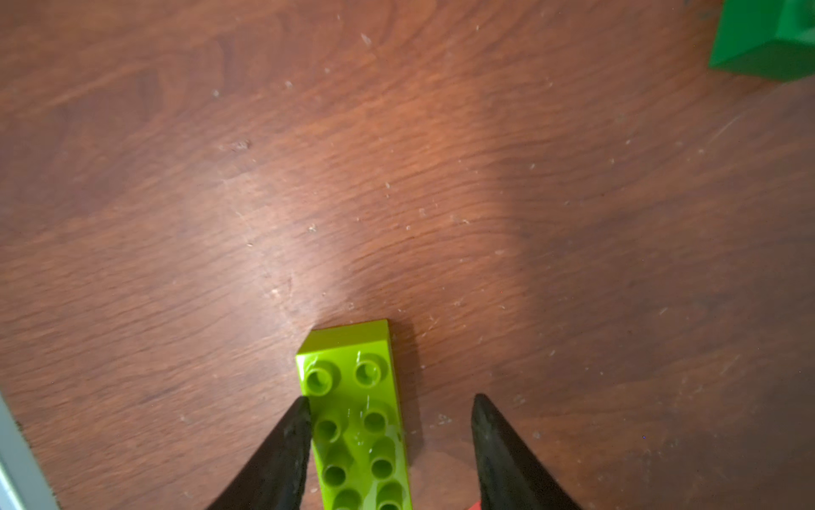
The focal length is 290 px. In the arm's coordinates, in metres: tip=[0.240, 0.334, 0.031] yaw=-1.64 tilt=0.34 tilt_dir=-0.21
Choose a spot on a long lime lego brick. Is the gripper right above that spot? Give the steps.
Long lime lego brick: at (353, 419)
Going straight down, the gripper lands at: (395, 410)
Offset right in the image ≈ -0.014 m
Offset up in the image ≈ -0.003 m
Image right, in the arm's axes = (cos(yaw), sin(yaw)) = (cos(-1.64), sin(-1.64)) = (-0.069, -0.998)
Image up, in the arm's axes = (-sin(yaw), cos(yaw)) = (0.998, -0.069)
Move = offset right × image right + offset up × image up = -0.014 × (-0.069, -0.998) + (-0.003) × (0.998, -0.069) = (-0.002, 0.014) m
New position = tip + move = (0.240, 0.334) + (-0.002, 0.014) = (0.238, 0.348) m
Distance to move = √((-0.002)² + 0.014²) = 0.014 m
Lined up (within 0.02 m)? 0.014 < 0.02, so yes
